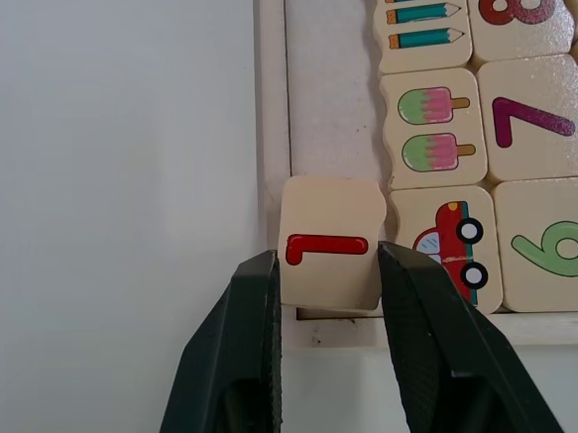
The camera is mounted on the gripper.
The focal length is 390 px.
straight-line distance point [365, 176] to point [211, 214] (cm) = 5.0
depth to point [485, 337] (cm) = 6.4
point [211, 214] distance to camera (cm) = 12.7
